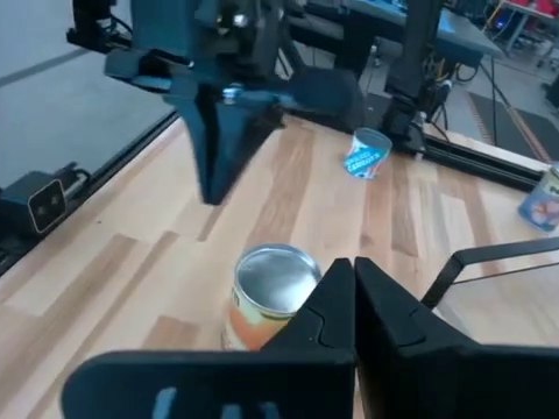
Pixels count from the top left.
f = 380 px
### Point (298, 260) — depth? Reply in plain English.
About 28.8 centimetres from the camera.

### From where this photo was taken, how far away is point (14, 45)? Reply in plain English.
About 261.9 centimetres from the camera.

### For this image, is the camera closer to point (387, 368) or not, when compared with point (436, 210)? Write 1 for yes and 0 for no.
1

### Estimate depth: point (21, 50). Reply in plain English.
The depth is 260.4 centimetres.

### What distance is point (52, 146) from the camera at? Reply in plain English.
It's roughly 190.8 centimetres from the lens.

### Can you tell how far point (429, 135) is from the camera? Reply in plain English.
Roughly 76.4 centimetres from the viewpoint.

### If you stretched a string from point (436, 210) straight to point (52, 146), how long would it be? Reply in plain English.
About 190.4 centimetres, straight-line.

